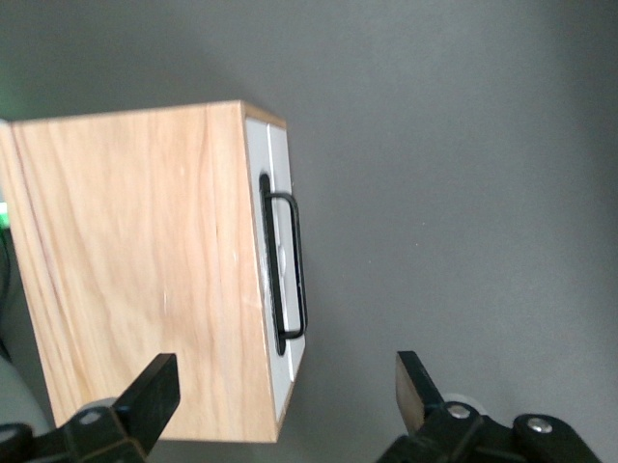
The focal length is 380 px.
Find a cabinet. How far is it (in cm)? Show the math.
Location: (135, 281)
Edges: (25, 293), (267, 270)
Apparent size = √((267 − 25)² + (293 − 270)²) = 243 px
Actual size ≈ 26.0 cm
Distance from the camera = focal length × actual size / apparent size = 380 × 26.0 / 243 = 40.7 cm
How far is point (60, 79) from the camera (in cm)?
56.2
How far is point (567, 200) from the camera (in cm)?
50.5
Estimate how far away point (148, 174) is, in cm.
34.9
